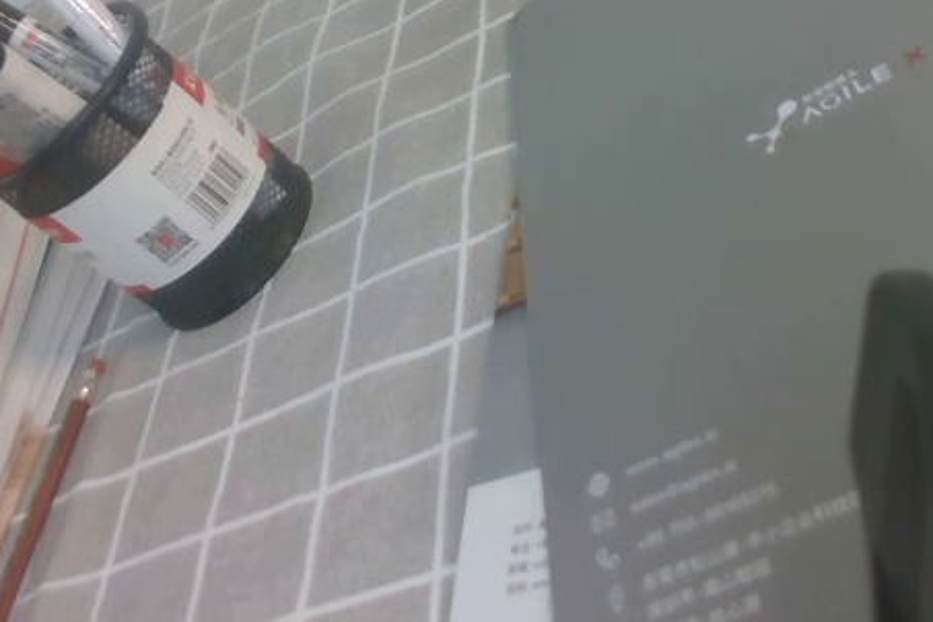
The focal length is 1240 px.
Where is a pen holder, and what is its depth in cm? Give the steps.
Position in the image: (157, 180)
Opposite edges: (99, 265), (221, 101)
Size in the image = √((221 - 99)² + (265 - 101)²) = 204 px
Actual size ≈ 7.3 cm
Depth = focal length · actual size / size in the image = 1240 · 7.3 / 204 = 44.4 cm
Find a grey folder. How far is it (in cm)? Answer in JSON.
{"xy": [868, 56], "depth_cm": 34.0}
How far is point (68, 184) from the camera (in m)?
0.413
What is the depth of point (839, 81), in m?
0.341
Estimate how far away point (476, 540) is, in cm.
32.2
